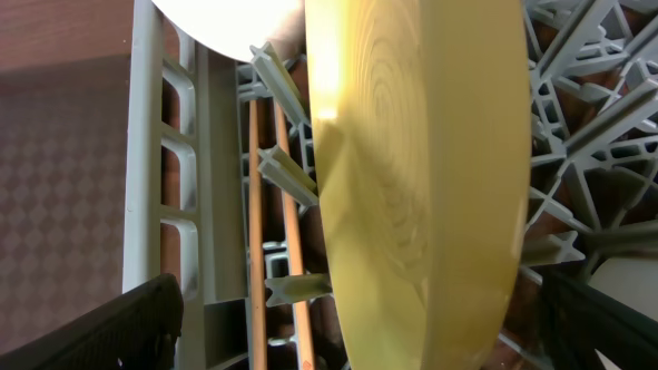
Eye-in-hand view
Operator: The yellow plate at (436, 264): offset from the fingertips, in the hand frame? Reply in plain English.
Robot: 1.2 cm to the right, 3.9 cm up and 3.2 cm back in the hand's frame.
